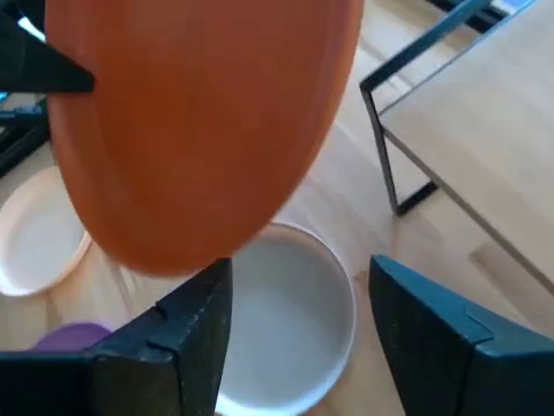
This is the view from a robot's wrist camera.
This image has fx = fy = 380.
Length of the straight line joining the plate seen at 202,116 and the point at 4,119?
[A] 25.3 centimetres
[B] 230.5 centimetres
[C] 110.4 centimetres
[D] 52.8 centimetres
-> D
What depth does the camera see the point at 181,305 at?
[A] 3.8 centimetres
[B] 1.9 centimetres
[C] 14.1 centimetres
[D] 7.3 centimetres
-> D
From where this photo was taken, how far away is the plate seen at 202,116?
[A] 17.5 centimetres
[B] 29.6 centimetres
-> A
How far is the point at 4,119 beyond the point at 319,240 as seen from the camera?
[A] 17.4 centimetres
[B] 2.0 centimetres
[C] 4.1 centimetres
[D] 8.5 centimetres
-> A
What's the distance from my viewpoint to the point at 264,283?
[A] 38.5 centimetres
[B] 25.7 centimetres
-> A
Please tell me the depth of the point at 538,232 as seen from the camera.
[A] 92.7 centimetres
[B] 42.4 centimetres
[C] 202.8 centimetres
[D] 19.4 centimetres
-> D
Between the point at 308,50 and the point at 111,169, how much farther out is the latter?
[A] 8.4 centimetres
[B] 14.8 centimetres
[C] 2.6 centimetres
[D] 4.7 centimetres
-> A
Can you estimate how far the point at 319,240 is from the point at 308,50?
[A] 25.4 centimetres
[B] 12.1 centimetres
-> A
